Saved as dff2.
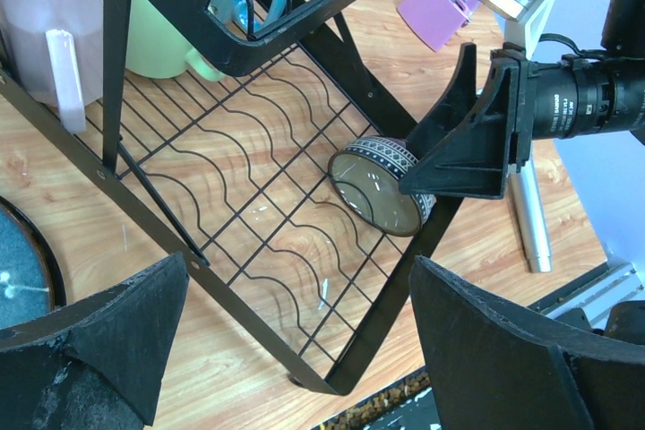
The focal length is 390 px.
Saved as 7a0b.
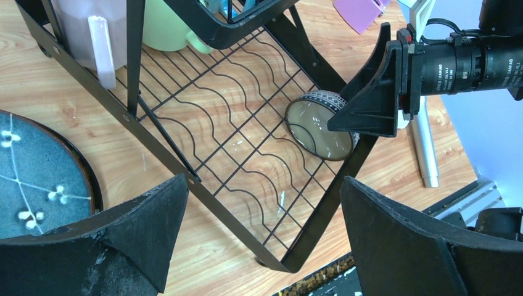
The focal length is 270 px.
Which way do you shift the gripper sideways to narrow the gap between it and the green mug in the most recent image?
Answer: Left
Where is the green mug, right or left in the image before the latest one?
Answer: Left
